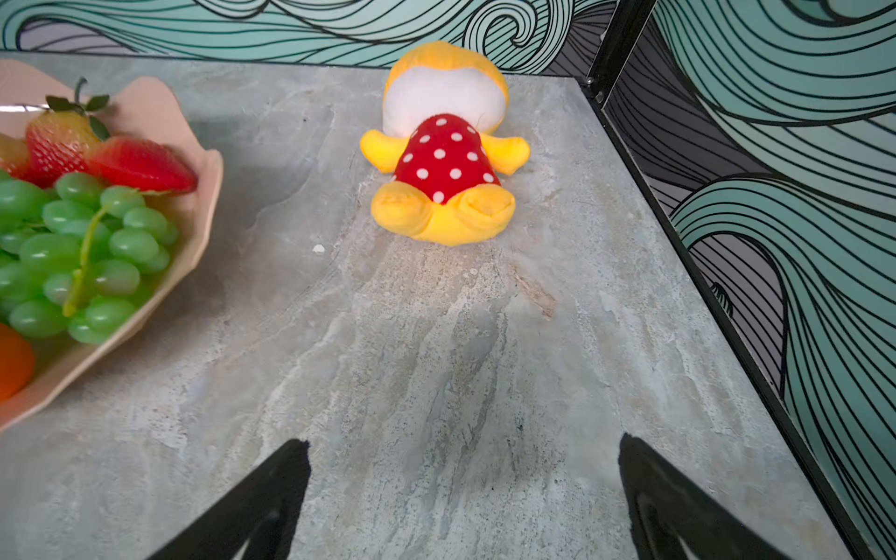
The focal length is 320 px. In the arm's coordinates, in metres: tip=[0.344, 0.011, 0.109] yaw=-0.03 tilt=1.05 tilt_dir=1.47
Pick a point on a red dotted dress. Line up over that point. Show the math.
Red dotted dress: at (443, 145)
Going straight down, the gripper lands at: (433, 474)
Error right in the image ≈ -0.006 m, after correcting for the viewing angle (in raw pixels, the point is right of the landing spot)
Error up in the image ≈ 0.192 m
Image right, in the arm's axes = (cos(yaw), sin(yaw)) = (cos(-0.03), sin(-0.03)) = (1.000, -0.030)
Image up, in the arm's axes = (-sin(yaw), cos(yaw)) = (0.030, 1.000)
Move = error right * image right + error up * image up = -0.006 * (1.000, -0.030) + 0.192 * (0.030, 1.000) = (0.000, 0.192) m
Target = tip + move = (0.344, 0.011) + (0.000, 0.192) = (0.344, 0.203) m
Length of the move = sqrt(0.000^2 + 0.192^2) = 0.192 m
Lined up before moving (within 0.02 m)? 0.192 >= 0.02, so no
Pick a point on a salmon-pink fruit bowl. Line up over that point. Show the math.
Salmon-pink fruit bowl: at (205, 194)
Going straight down, the gripper lands at: (433, 474)
Error right in the image ≈ -0.144 m
Error up in the image ≈ 0.131 m
Image right, in the arm's axes = (cos(yaw), sin(yaw)) = (cos(-0.03), sin(-0.03)) = (1.000, -0.030)
Image up, in the arm's axes = (-sin(yaw), cos(yaw)) = (0.030, 1.000)
Move = error right * image right + error up * image up = -0.144 * (1.000, -0.030) + 0.131 * (0.030, 1.000) = (-0.140, 0.135) m
Target = tip + move = (0.344, 0.011) + (-0.140, 0.135) = (0.204, 0.146) m
Length of the move = sqrt((-0.140)^2 + 0.135^2) = 0.194 m
Lined up before moving (within 0.02 m)? 0.194 >= 0.02, so no
